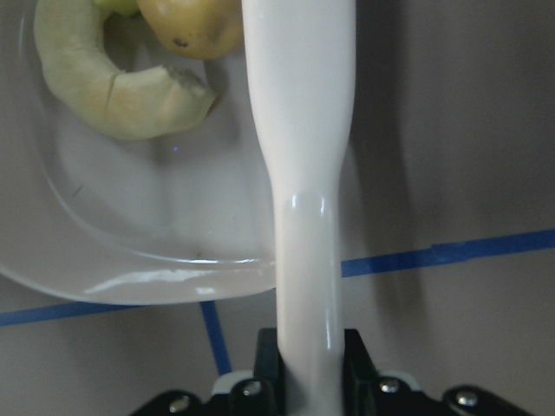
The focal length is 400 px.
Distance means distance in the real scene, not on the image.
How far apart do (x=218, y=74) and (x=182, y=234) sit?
9.2cm

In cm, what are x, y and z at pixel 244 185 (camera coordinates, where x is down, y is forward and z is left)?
(-1.1, 22.1, 2.1)

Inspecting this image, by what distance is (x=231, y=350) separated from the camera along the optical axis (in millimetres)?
252

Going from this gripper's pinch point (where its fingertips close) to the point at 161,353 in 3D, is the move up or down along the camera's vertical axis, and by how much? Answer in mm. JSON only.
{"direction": "down", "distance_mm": 37}

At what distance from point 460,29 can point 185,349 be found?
0.794 feet

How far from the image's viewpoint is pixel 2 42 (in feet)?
0.723

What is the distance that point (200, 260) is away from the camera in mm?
235

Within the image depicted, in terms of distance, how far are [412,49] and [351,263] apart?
0.381 ft

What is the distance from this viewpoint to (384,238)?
21.9 cm

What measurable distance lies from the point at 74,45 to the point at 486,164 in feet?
0.691

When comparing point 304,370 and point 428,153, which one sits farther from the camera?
point 428,153

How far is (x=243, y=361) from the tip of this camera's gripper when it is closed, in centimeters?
10.6

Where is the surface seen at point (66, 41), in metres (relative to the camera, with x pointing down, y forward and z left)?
(-0.079, 0.191, 0.104)

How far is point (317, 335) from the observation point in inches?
5.89

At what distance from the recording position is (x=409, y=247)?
21.8cm

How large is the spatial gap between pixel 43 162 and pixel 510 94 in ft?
0.836

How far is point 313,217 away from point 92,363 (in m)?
0.217

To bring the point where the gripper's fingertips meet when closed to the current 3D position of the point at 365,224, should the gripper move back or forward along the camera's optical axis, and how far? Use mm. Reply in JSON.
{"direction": "forward", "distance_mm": 61}

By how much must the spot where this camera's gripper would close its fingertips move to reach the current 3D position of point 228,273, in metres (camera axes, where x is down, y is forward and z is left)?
(-0.021, 0.071, 0.042)

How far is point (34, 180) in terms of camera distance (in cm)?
23.1

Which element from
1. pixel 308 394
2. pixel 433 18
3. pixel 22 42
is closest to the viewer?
pixel 308 394

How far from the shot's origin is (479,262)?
212mm

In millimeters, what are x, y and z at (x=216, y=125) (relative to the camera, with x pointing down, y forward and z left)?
(-43, 217, 36)

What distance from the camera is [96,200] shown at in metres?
0.232

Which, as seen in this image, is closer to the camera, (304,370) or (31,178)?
(304,370)

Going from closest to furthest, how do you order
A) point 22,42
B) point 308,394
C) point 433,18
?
point 308,394 < point 433,18 < point 22,42

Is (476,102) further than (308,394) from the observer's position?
Yes
